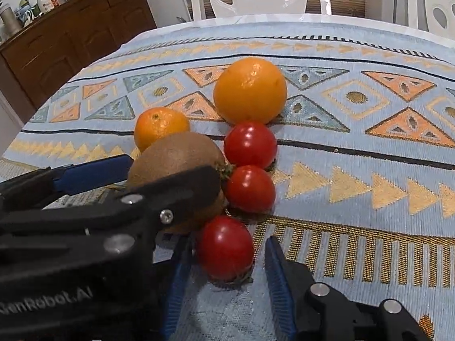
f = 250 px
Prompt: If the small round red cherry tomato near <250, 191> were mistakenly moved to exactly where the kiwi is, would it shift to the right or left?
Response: left

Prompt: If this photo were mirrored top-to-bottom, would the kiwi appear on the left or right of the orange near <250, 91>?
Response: left

